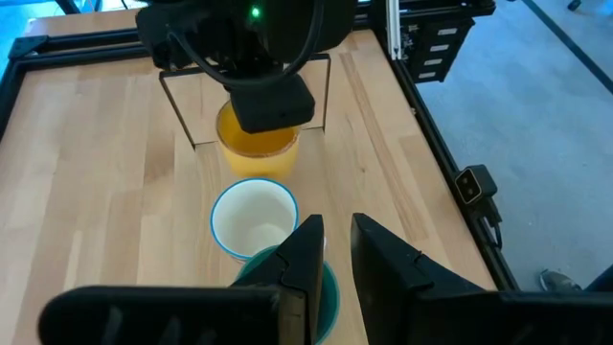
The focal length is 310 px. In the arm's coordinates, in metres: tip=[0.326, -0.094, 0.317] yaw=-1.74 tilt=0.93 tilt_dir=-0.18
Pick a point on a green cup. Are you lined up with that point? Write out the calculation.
Green cup: pixel (330, 292)
Spot straight below the gripper: (315, 336)
Error right in the picture ≈ 0.008 m
Error up in the picture ≈ 0.017 m
Picture right, in the arm's axes = (cos(yaw), sin(yaw)) = (cos(-1.74), sin(-1.74)) = (-0.168, -0.986)
Picture up, in the arm's axes = (-sin(yaw), cos(yaw)) = (0.986, -0.168)
Move = error right × picture right + error up × picture up = 0.008 × (-0.168, -0.986) + 0.017 × (0.986, -0.168) = (0.015, -0.011) m
Target = tip + move = (0.326, -0.094) + (0.015, -0.011) = (0.341, -0.105) m
Distance to move = √(0.015² + (-0.011)²) = 0.019 m
Lined up (within 0.02 m)? 0.019 < 0.02, so yes
